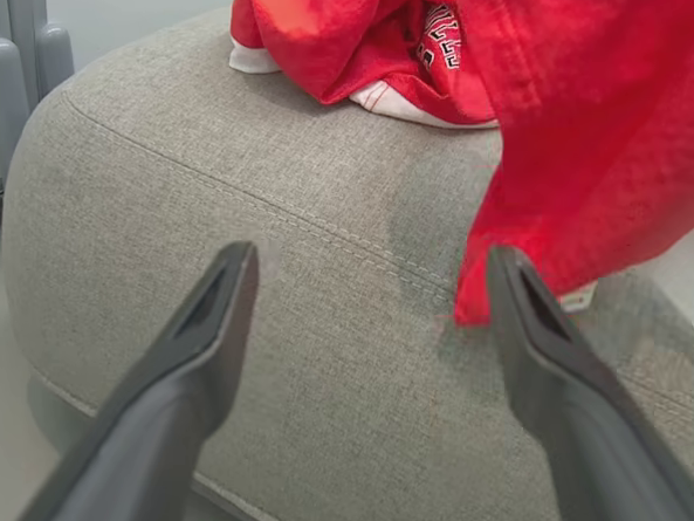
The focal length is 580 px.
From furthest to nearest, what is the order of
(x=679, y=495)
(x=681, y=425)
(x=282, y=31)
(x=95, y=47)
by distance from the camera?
(x=95, y=47) → (x=282, y=31) → (x=681, y=425) → (x=679, y=495)

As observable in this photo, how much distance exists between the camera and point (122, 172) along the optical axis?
31.9 cm

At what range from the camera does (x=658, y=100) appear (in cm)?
19.4

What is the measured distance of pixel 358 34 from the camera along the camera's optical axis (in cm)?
31.3

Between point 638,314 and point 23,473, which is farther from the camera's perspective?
point 23,473

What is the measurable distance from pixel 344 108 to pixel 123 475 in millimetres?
302

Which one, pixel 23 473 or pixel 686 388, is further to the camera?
pixel 23 473

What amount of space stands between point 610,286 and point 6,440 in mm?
497

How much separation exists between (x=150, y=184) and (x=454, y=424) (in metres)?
0.204

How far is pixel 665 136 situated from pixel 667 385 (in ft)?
0.439

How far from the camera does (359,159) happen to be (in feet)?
1.040

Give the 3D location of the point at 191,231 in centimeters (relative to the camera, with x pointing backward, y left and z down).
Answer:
(-30.8, 8.2, -1.6)

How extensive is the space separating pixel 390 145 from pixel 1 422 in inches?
16.96

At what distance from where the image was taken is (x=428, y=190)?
1.013 feet

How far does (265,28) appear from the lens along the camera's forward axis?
313 mm

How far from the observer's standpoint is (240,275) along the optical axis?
0.096 m

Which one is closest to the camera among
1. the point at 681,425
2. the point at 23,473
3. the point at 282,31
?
the point at 681,425

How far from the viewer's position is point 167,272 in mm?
315

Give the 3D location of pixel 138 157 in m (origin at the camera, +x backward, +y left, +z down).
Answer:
(-0.318, 0.115, -0.058)

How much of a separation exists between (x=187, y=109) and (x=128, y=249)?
3.46 inches

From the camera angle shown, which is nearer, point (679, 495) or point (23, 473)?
point (679, 495)

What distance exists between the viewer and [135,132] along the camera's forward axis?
1.061 ft

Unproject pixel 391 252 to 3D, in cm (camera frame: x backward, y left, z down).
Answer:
(-29.0, -2.4, -0.5)
